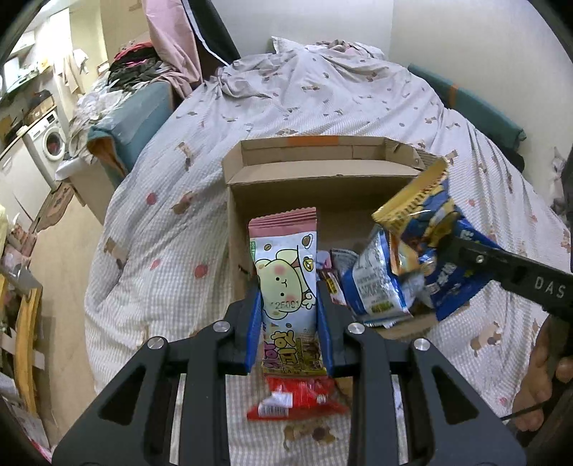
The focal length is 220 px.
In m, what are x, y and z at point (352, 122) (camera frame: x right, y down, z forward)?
(0.195, -0.323, 0.588)

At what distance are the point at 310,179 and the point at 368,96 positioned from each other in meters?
0.932

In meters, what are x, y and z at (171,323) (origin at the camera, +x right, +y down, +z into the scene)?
(-0.165, 0.132, 0.262)

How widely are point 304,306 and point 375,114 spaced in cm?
73.7

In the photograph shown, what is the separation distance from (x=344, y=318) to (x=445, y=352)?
284 millimetres

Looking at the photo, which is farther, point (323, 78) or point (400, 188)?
point (323, 78)

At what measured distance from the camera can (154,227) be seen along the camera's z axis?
0.344 metres

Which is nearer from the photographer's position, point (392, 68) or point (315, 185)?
point (315, 185)

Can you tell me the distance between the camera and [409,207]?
0.141m

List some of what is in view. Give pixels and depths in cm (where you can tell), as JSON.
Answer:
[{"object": "open cardboard box", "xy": [315, 179], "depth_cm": 23.7}, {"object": "cartoon bear", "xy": [285, 276], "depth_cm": 10.4}, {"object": "floor", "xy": [61, 258]}, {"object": "red packet", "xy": [294, 398], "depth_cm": 17.1}]

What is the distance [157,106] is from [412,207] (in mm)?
672

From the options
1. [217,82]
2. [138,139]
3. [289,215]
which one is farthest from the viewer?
[217,82]

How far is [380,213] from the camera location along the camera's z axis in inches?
6.21

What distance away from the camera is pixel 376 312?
22.4cm

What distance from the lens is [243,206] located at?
0.898 ft

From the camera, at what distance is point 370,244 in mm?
244

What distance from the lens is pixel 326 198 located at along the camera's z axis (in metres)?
0.285

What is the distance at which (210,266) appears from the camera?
31.8cm
